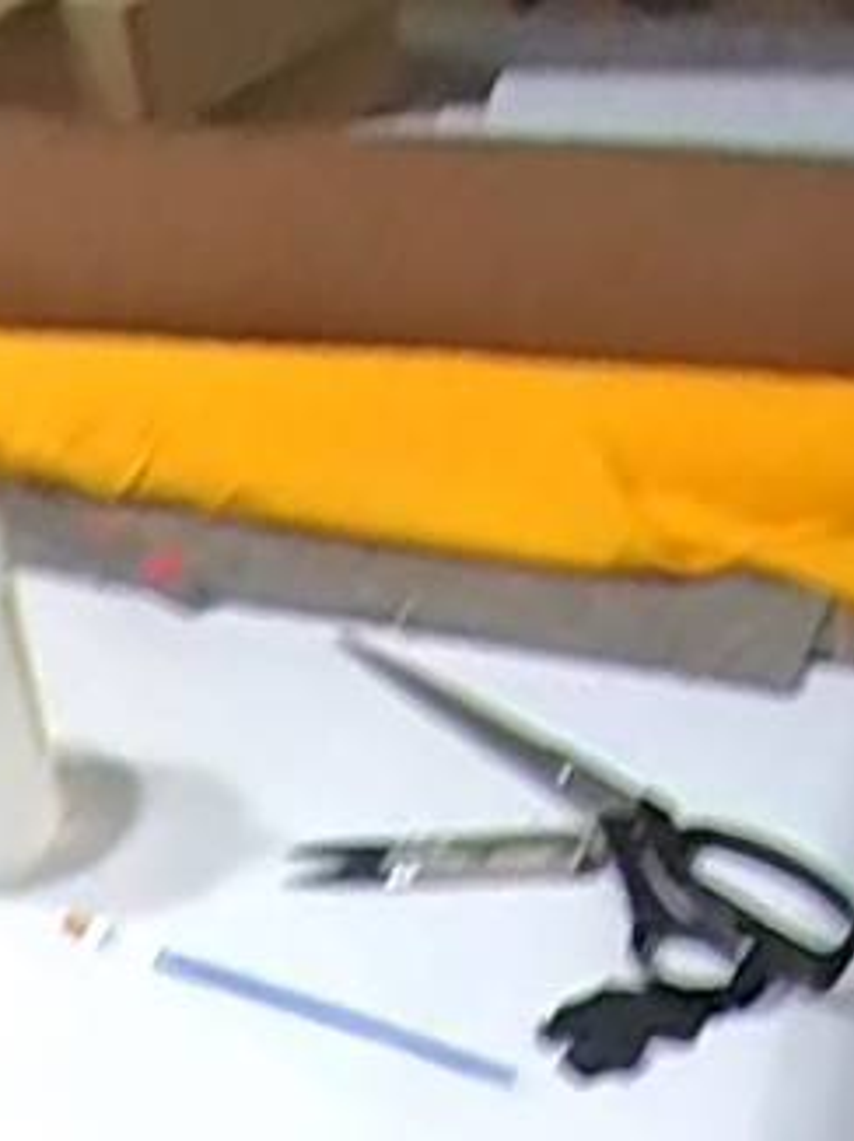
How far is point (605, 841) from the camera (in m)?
0.657
